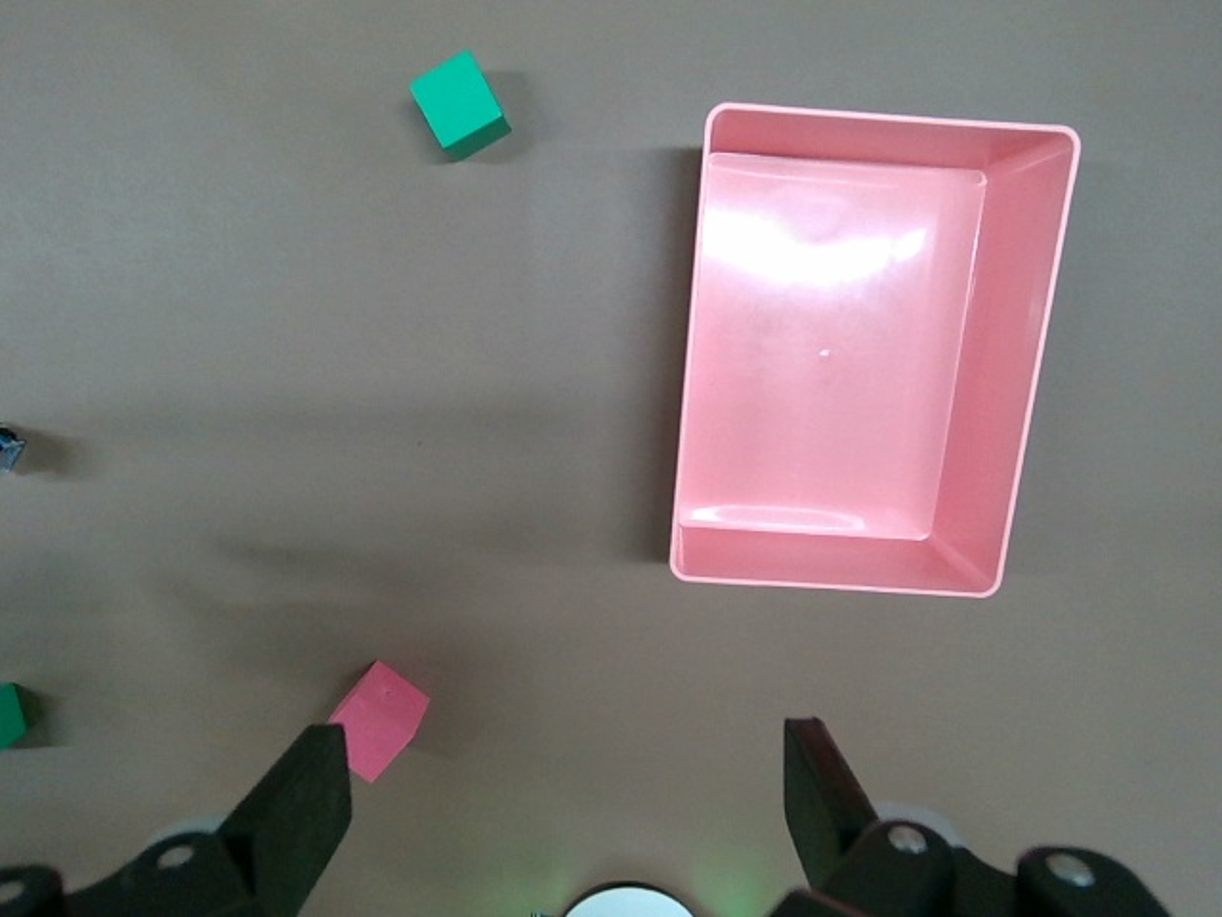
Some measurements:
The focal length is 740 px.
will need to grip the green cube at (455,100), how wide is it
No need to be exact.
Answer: It measures about 2 in.
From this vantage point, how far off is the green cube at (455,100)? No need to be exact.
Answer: The camera is 20 in from the green cube at (455,100).
